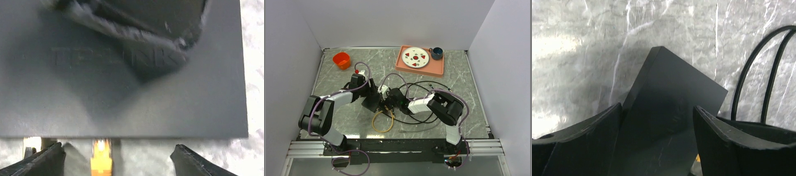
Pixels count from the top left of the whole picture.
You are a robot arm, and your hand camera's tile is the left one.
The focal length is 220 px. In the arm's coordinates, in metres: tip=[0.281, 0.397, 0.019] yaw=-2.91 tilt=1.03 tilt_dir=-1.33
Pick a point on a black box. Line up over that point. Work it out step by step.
Black box: at (19, 83)
Spot straight below the gripper: (118, 150)
Error right in the picture ≈ -0.058 m
Error up in the picture ≈ 0.039 m
Picture right, in the arm's axes = (cos(yaw), sin(yaw)) = (cos(-2.91), sin(-2.91)) = (-0.973, -0.230)
Picture up, in the arm's axes = (-sin(yaw), cos(yaw)) = (0.230, -0.973)
Move = error right × picture right + error up × picture up = -0.058 × (-0.973, -0.230) + 0.039 × (0.230, -0.973) = (0.065, -0.025) m
New position = tip + move = (0.281, 0.397) + (0.065, -0.025) = (0.346, 0.372) m
Distance to move = √(0.065² + (-0.025)²) = 0.070 m
Already lined up (within 0.02 m)? 0.070 ≥ 0.02, so no
